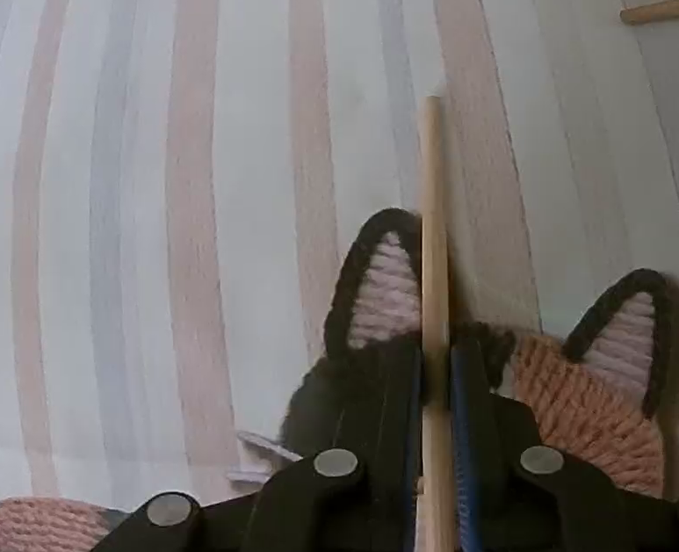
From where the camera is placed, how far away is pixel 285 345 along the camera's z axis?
0.139 metres

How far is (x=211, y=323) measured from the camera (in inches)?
5.63

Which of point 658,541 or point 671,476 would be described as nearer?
point 658,541

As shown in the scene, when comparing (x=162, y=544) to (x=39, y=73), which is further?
(x=39, y=73)

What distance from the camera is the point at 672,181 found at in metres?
0.127

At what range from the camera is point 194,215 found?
147 mm

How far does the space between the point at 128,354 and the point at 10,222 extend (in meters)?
0.065

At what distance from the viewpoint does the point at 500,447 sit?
8.3cm

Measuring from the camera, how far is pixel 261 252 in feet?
0.468

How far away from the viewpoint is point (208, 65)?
0.152 metres

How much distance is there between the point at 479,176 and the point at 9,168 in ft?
0.512

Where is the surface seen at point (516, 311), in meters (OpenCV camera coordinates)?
(0.044, 0.009, 0.130)

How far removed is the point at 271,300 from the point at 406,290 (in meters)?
0.035

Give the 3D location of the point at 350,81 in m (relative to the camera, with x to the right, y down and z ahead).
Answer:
(0.002, -0.054, 0.144)

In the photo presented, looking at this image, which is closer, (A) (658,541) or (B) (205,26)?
(A) (658,541)

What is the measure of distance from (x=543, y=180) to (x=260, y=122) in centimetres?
8.0

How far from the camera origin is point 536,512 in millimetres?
73

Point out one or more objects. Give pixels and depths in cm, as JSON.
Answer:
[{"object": "light wooden chopstick", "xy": [433, 217], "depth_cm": 13.1}, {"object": "knitted cat-face coaster", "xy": [603, 393], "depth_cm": 12.0}]
